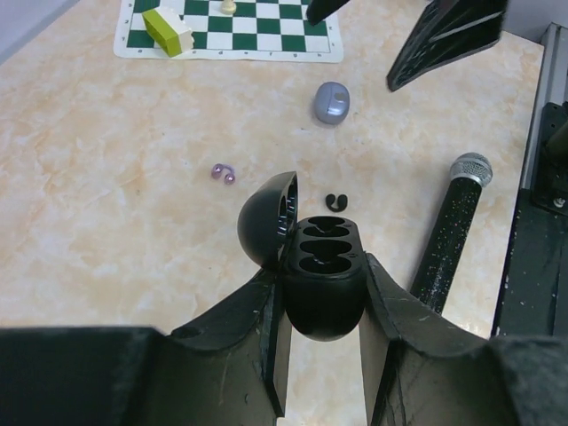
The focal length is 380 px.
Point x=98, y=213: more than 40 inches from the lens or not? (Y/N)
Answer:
N
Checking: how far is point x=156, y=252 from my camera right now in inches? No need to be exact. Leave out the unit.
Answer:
17
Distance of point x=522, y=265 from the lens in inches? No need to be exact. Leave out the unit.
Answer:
17
